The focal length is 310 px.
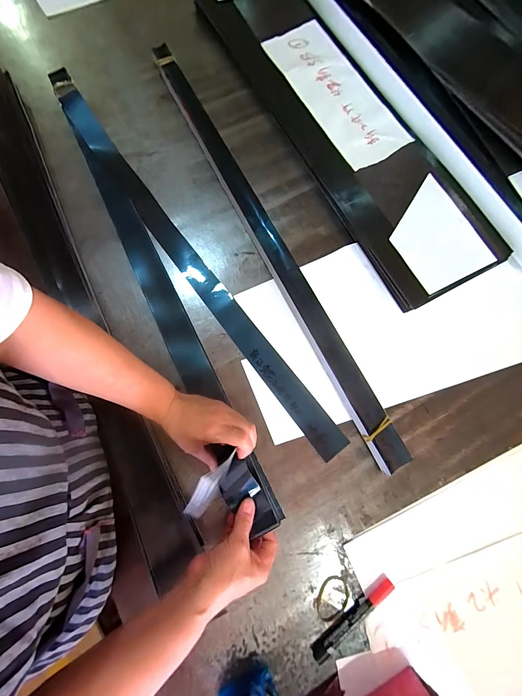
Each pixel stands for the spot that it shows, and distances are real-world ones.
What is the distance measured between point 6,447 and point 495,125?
921 mm

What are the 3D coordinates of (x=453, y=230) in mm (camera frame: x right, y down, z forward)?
(339, -206, 546)

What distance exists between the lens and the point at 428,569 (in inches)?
17.44

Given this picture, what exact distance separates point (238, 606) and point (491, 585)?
1.155 ft

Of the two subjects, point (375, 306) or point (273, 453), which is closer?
point (273, 453)

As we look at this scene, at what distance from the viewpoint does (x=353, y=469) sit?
0.47 meters

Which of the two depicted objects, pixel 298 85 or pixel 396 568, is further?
pixel 298 85

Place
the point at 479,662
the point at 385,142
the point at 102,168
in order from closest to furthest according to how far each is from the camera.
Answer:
the point at 479,662, the point at 102,168, the point at 385,142

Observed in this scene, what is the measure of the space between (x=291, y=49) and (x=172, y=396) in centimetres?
76.8

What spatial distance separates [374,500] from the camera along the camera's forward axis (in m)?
0.46

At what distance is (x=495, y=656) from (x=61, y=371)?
0.66 meters

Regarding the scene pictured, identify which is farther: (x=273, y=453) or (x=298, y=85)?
(x=298, y=85)

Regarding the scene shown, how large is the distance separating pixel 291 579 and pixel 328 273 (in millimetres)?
471

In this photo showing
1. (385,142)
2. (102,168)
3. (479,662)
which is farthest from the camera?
(385,142)

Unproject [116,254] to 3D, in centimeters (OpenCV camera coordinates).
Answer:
(-25.4, -16.5, 53.8)

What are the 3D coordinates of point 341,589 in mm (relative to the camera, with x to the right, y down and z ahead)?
(110, 330, 430)

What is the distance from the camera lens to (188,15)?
0.68 meters

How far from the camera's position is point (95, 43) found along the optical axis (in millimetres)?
639

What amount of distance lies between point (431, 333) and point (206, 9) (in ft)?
2.75

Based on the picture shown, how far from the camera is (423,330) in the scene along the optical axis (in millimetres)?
528

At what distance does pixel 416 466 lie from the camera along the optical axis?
0.47 m

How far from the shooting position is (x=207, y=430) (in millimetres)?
395

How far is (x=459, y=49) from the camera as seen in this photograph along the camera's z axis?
1050 millimetres
